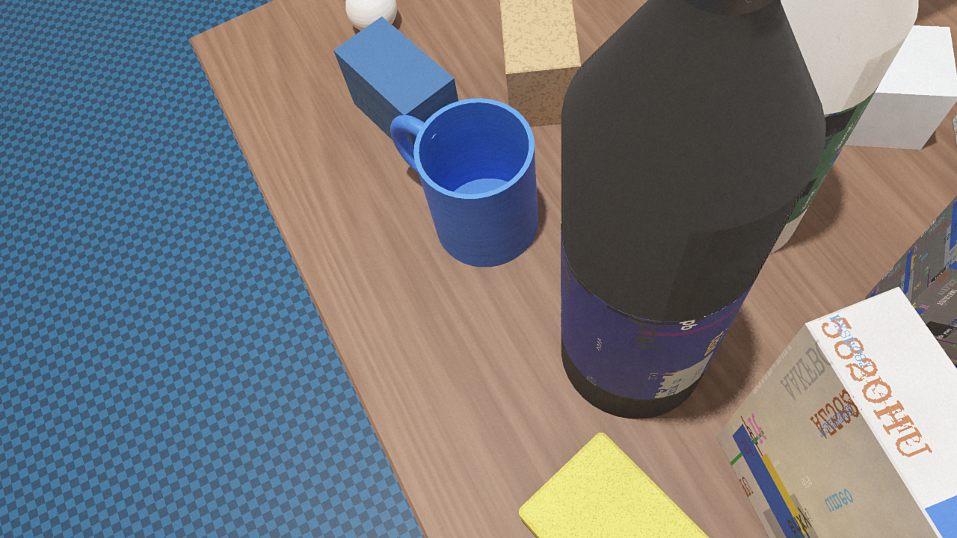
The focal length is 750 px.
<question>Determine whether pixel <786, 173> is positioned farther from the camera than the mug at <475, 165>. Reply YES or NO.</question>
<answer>NO</answer>
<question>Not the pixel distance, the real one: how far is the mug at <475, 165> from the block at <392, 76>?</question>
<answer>about 0.08 m</answer>
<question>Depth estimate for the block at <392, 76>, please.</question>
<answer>about 0.50 m</answer>
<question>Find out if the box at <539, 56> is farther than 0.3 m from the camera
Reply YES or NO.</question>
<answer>YES</answer>
